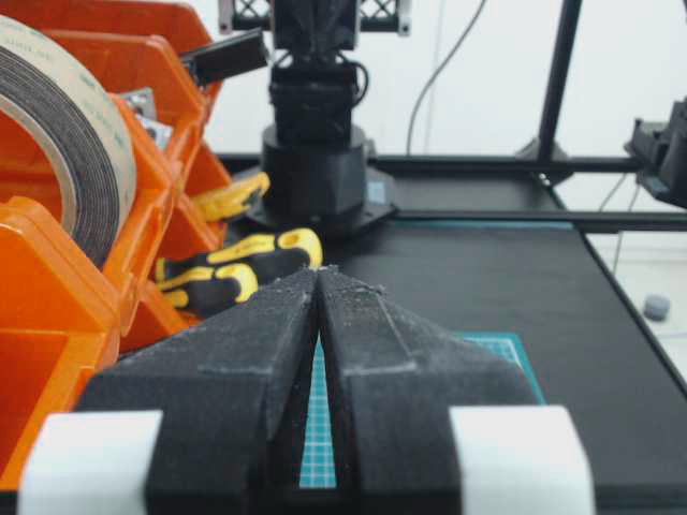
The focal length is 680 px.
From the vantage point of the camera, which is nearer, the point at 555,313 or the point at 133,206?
the point at 133,206

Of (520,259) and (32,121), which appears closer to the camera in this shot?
(32,121)

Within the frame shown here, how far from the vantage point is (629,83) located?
174.5cm

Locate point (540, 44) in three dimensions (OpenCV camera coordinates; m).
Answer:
(0.518, -0.516, 1.682)

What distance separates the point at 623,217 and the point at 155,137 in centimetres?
59.8

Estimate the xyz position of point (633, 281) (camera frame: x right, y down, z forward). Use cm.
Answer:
(87.9, 8.2, 197.3)

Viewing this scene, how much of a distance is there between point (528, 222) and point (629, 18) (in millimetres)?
1141

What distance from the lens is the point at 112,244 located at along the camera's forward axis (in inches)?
9.81

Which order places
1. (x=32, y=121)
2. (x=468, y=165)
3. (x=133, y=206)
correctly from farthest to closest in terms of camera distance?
(x=468, y=165), (x=133, y=206), (x=32, y=121)

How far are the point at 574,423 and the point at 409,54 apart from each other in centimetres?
128.4

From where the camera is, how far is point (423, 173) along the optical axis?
886 mm

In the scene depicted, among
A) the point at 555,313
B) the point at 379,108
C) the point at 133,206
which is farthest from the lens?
the point at 379,108

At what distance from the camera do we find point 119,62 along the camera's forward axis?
0.365 meters

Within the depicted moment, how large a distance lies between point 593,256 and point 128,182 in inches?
23.28

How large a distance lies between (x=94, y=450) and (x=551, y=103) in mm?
861

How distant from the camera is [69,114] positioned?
0.224 m

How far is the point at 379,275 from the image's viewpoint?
677mm

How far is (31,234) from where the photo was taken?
192mm

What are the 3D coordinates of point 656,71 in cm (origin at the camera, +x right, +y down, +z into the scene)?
(83.1, -46.4, 173.2)

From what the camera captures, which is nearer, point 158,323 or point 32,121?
point 32,121

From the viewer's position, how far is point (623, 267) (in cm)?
203.5

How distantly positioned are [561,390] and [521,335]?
72 millimetres

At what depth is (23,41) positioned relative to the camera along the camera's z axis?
0.221 m
